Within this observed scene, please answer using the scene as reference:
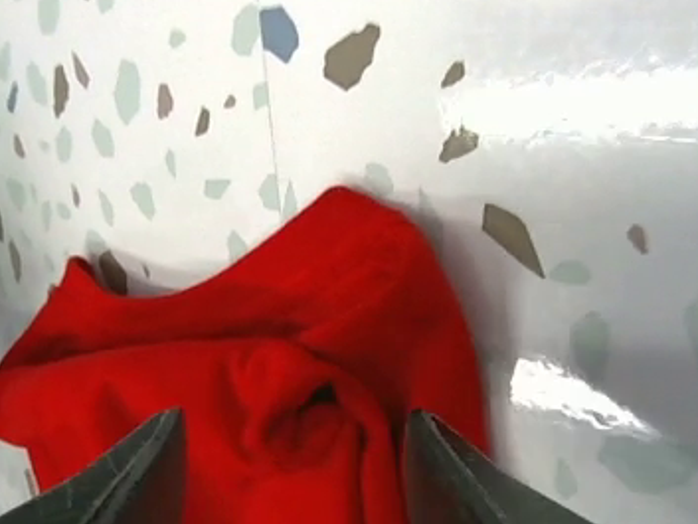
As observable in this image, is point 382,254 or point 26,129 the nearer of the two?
point 382,254

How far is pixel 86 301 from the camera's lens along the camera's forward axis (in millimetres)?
276

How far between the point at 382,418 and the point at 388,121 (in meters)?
0.07

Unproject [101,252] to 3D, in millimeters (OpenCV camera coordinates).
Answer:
(-93, -4, 289)

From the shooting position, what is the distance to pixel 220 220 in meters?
0.23

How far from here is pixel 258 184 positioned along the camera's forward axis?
0.21 metres

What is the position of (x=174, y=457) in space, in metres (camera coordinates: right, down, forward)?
(-0.029, 0.033, 0.127)

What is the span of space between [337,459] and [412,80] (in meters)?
0.09

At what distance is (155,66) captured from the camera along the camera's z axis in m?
0.24

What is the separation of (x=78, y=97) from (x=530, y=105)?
18.5cm

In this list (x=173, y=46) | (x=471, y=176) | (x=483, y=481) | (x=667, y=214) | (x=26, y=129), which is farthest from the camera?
(x=26, y=129)

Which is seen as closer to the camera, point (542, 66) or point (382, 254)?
point (542, 66)

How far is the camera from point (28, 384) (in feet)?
0.85

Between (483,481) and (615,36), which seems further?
(615,36)

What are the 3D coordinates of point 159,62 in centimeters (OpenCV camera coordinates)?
(-5.7, -6.0, 23.6)

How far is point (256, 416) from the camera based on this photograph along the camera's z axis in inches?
7.18

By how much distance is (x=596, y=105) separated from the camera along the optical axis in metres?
0.14

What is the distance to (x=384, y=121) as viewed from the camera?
6.96 inches

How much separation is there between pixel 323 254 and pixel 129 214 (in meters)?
0.10

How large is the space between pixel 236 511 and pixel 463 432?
0.07 m

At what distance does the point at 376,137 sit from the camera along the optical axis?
0.588 ft

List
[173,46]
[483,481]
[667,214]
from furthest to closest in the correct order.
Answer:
[173,46] → [667,214] → [483,481]
